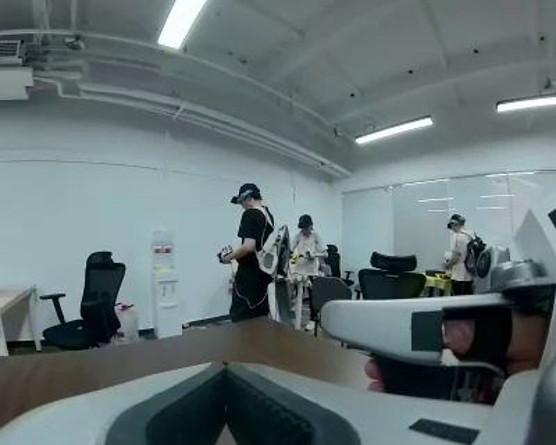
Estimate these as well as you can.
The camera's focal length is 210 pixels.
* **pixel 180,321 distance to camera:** 2.09 m
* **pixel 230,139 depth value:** 3.25 m
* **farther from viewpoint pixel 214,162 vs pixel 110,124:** pixel 214,162
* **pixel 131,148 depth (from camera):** 2.16 m
